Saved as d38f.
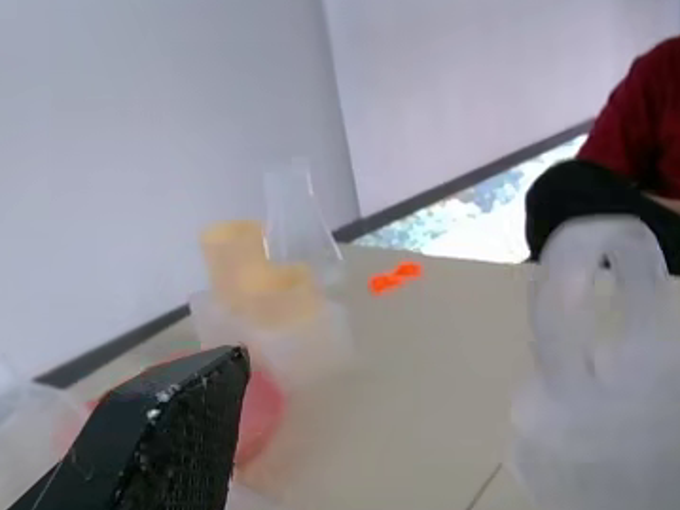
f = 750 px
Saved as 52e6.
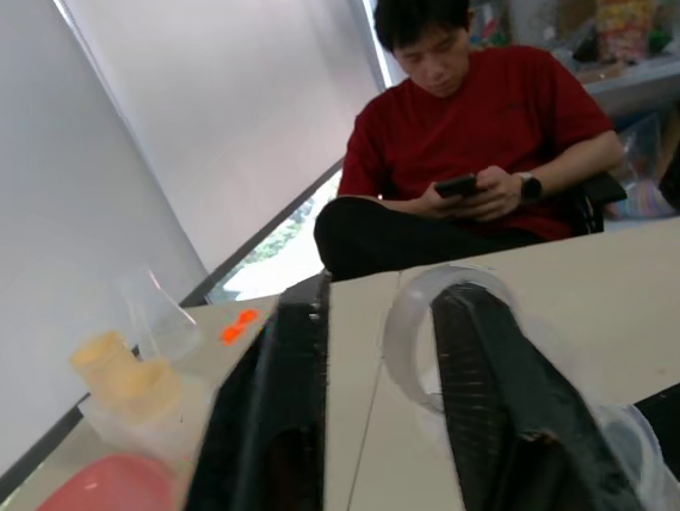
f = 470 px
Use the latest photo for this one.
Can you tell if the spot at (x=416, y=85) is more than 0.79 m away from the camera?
yes

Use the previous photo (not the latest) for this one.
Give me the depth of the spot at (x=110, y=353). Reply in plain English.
In camera coordinates, the spot at (x=110, y=353) has a depth of 0.813 m.

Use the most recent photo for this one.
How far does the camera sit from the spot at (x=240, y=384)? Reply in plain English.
In camera coordinates, the spot at (x=240, y=384) has a depth of 0.069 m.

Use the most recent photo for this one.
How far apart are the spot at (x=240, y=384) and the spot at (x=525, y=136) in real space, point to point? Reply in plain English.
The distance from the spot at (x=240, y=384) to the spot at (x=525, y=136) is 1.057 m.

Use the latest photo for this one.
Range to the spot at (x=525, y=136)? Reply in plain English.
As far as I can tell, the spot at (x=525, y=136) is 1.004 m from the camera.

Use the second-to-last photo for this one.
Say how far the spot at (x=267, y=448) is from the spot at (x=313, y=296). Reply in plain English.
The straight-line distance between the spot at (x=267, y=448) and the spot at (x=313, y=296) is 0.120 m.

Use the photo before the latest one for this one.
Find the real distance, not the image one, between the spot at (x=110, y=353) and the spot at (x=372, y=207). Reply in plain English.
As the crow flies, the spot at (x=110, y=353) to the spot at (x=372, y=207) is 0.476 m.

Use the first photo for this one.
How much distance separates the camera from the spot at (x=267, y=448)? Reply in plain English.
The camera is separated from the spot at (x=267, y=448) by 0.508 m.

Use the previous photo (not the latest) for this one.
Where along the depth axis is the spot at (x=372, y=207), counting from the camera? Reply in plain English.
Looking through the camera, the spot at (x=372, y=207) is about 1.146 m away.

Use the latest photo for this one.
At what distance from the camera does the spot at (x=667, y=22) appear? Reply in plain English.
The spot at (x=667, y=22) sits 1.307 m from the camera.

